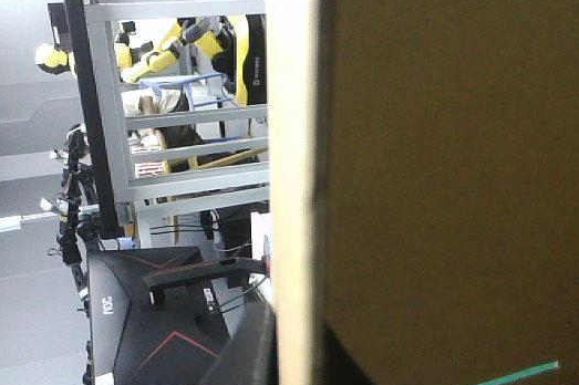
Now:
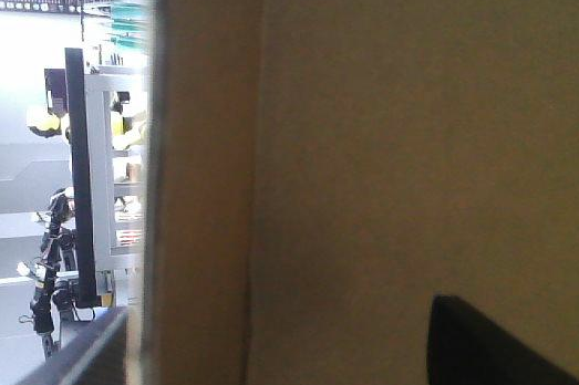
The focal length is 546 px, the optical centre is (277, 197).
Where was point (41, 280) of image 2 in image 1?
[64, 214]
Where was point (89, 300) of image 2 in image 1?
[112, 231]
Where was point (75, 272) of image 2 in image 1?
[96, 206]
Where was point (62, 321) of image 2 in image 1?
[88, 252]
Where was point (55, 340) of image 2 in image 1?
[84, 270]
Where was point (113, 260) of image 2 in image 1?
[131, 192]
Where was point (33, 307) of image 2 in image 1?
[60, 240]
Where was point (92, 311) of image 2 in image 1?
[116, 241]
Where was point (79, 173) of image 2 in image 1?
[89, 109]
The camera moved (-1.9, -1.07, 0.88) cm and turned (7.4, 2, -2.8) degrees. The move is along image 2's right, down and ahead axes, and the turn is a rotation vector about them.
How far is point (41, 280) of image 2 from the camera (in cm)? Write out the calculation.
In image 1: (64, 214)
Lens distortion: small
With the camera's turn undone = (64, 214) rotated by (-7.4, -2, 2.8) degrees = (37, 275)
Disparity in y = 275 - 280 = -5 px, too small to triangulate
Depth ≈ 184.6 cm
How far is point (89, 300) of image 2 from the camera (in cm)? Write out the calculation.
In image 1: (112, 231)
Lens distortion: small
With the camera's turn undone = (112, 231) rotated by (-7.4, -2, 2.8) degrees = (85, 295)
Disparity in y = 295 - 300 = -5 px, too small to triangulate
Depth ≈ 177.5 cm
